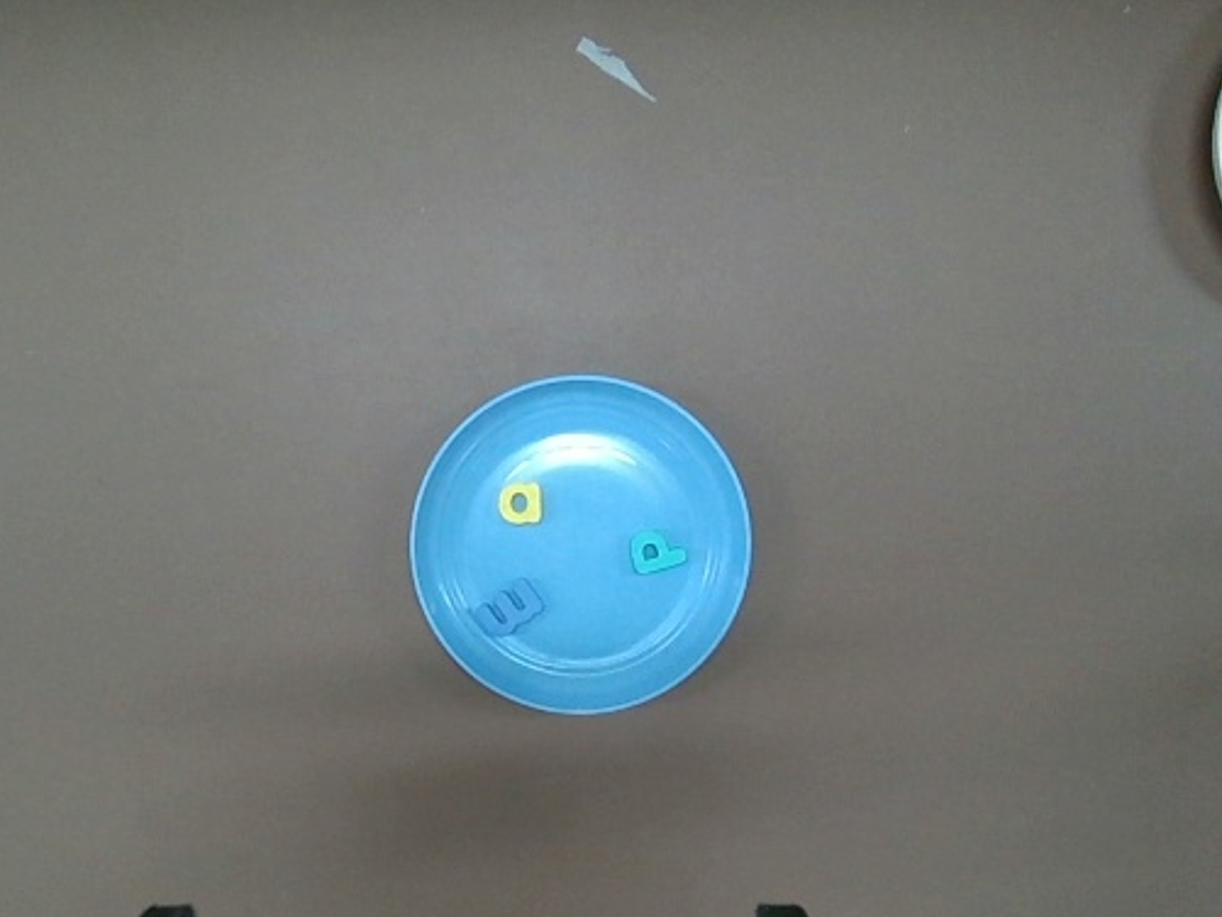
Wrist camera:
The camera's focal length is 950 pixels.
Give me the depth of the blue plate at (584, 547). about 567 millimeters
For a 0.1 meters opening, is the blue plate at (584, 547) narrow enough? nope
